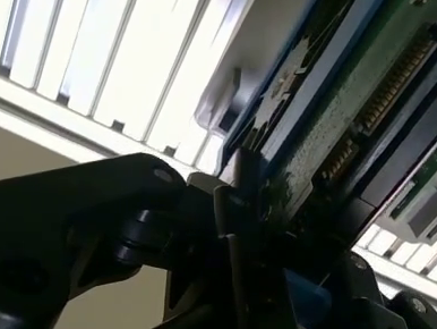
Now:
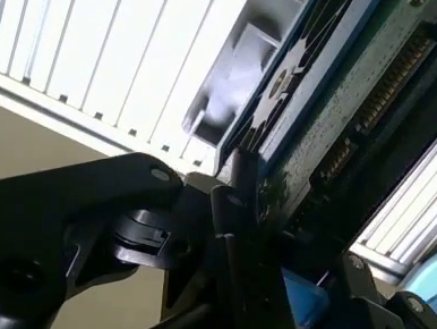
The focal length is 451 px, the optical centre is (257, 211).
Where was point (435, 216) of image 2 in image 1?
out of view
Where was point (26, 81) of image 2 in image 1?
out of view
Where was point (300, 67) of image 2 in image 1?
moved
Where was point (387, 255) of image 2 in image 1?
out of view
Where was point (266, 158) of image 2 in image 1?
moved
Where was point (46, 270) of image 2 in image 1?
on the gripper
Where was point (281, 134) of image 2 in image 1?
moved
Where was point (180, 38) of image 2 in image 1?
out of view
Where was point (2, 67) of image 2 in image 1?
out of view
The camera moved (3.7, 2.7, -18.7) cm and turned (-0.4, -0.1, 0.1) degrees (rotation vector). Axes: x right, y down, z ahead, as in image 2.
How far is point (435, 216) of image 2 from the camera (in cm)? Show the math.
Same point in image 1: out of view, so can't triangulate
Estimated depth: about 55.8 cm
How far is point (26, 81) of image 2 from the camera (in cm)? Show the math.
Same point in image 1: out of view, so can't triangulate
Estimated depth: about 48.8 cm
